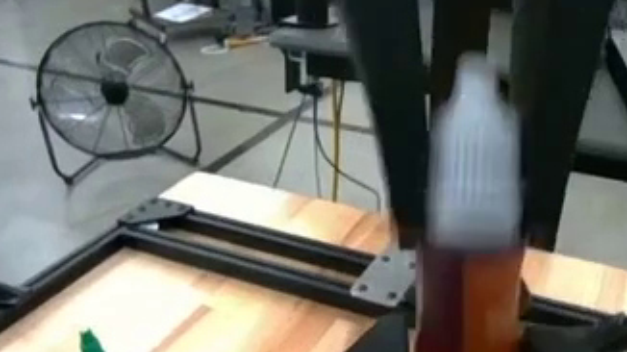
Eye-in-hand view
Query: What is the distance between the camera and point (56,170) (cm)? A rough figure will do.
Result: 278
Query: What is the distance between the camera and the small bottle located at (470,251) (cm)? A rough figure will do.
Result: 9
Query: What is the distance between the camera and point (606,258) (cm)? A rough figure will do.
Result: 205
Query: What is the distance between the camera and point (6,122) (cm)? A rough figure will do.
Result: 338
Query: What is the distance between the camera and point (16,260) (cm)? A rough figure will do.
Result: 229
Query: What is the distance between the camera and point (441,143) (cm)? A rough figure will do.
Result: 10
